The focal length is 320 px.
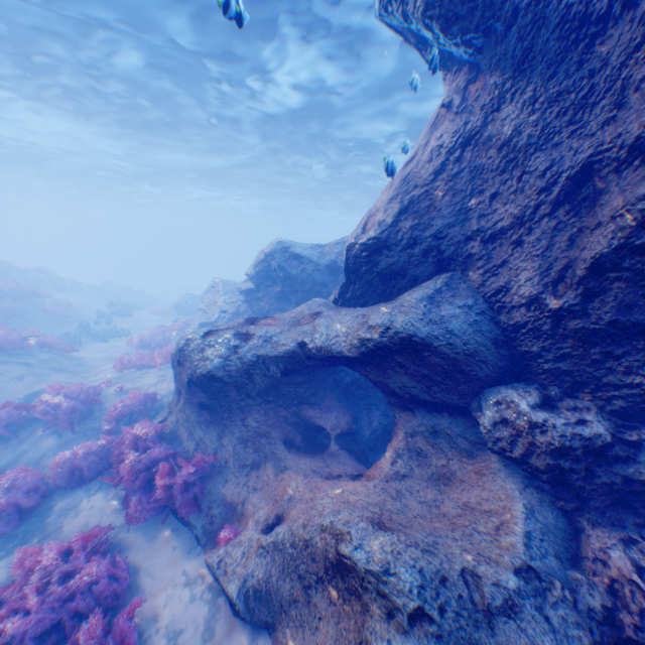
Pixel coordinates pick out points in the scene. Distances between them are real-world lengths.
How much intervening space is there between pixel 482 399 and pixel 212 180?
3521 centimetres

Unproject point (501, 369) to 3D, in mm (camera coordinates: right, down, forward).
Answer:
(2728, 715, 4918)

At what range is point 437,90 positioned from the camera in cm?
1450

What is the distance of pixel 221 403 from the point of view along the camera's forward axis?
693 cm

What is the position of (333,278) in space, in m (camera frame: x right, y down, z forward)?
(0.36, -1.47, 10.84)

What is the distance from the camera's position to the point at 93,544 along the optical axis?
5.64 meters

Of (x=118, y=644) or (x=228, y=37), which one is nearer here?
(x=118, y=644)

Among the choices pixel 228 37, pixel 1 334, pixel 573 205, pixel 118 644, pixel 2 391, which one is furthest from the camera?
pixel 228 37

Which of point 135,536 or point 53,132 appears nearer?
point 135,536

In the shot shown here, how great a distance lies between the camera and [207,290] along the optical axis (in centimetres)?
1723

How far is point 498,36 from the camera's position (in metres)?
4.41

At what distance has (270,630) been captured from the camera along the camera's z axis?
4449mm

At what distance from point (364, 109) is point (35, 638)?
20.6m

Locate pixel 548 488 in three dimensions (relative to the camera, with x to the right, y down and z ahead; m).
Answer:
(3.07, 2.25, 4.38)

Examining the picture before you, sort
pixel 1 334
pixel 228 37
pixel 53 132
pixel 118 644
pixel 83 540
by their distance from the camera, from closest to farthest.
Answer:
pixel 118 644, pixel 83 540, pixel 1 334, pixel 228 37, pixel 53 132

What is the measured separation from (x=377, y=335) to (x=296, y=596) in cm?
381

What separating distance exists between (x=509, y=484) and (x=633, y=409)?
1751mm

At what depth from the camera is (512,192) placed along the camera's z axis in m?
4.79

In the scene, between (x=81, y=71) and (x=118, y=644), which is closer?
(x=118, y=644)

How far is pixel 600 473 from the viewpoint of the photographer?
389 cm

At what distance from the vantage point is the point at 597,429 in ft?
12.6

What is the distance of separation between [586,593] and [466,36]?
7108mm

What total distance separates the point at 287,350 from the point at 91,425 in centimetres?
661
